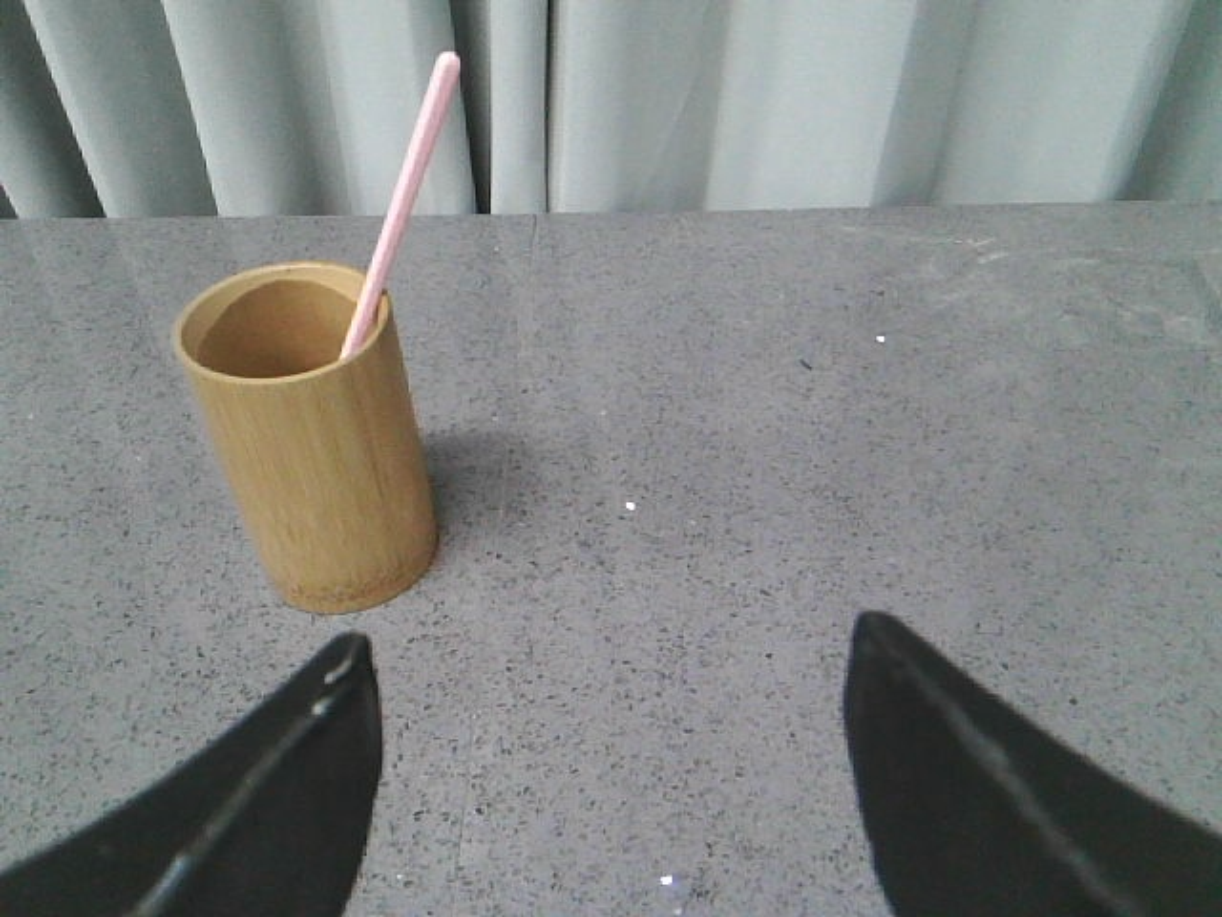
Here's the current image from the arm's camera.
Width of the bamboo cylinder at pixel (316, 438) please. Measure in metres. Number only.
0.074
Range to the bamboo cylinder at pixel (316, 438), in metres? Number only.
0.342
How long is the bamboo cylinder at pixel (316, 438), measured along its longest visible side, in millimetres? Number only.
147
